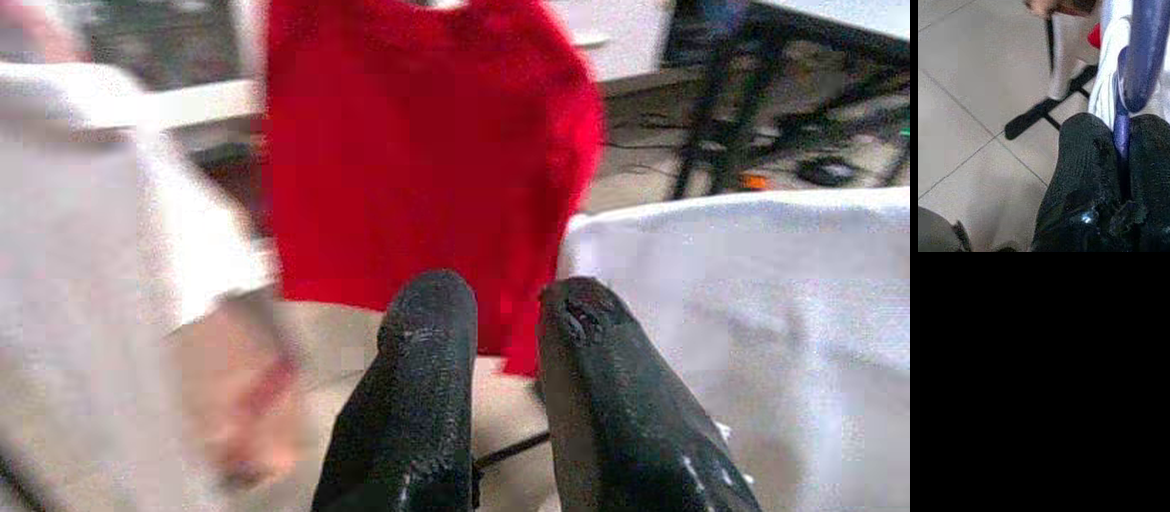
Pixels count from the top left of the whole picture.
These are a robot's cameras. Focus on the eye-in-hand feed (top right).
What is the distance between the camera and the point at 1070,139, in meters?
about 0.080 m
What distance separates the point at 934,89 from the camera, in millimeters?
about 1118 mm
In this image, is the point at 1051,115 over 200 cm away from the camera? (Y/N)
N
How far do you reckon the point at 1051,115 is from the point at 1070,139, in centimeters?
about 91.6 cm
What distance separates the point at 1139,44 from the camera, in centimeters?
about 6.0 cm
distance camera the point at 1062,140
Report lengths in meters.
about 0.083 m
